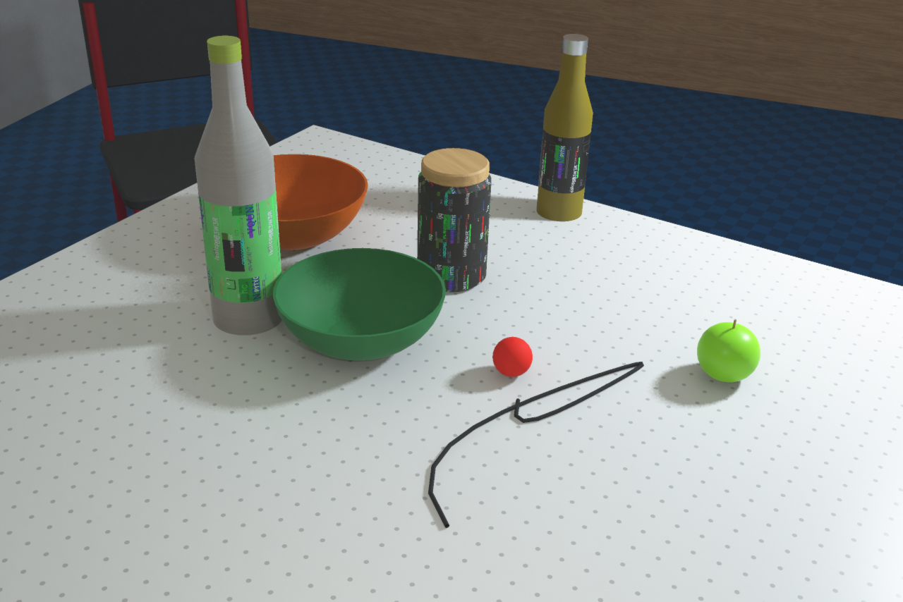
Work out whether the bottle at <566, 137> or the surface at <214, 311> is the more distant one.
(1) the bottle at <566, 137> (2) the surface at <214, 311>
(1)

Guess how far the jar at <454, 216> is from the lens.
(1) 108.2 cm (2) 23.4 cm (3) 50.3 cm (4) 232.7 cm
(1)

Between the surface at <61, 160> and the bowl at <359, 302>, which is nearer the lens?
(1) the bowl at <359, 302> (2) the surface at <61, 160>
(1)

From the surface at <308, 228>, how far is the jar at <454, 216>?
(1) 17.9 cm (2) 35.1 cm
(1)

From the camera's point of view, which is nearer: the surface at <489, 295> or the surface at <840, 229>?
(1) the surface at <840, 229> (2) the surface at <489, 295>
(2)

At what distance from the camera does the surface at <454, 149> appear?
(1) 220.8 cm (2) 111.9 cm
(2)

